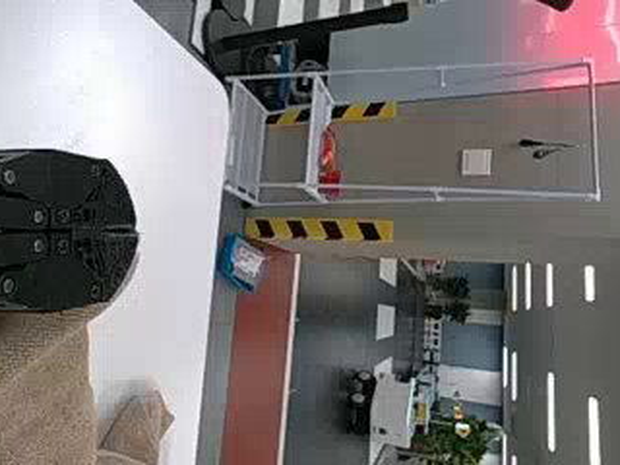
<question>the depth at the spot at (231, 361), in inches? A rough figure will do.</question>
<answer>86 in.</answer>
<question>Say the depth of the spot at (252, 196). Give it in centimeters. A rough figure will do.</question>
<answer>224 cm.</answer>
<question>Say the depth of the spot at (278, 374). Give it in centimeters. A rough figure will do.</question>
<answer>281 cm.</answer>
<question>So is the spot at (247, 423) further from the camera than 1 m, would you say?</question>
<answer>Yes.</answer>
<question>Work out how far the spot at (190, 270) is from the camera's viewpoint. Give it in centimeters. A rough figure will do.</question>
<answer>48 cm.</answer>
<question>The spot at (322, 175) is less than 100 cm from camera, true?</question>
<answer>No.</answer>
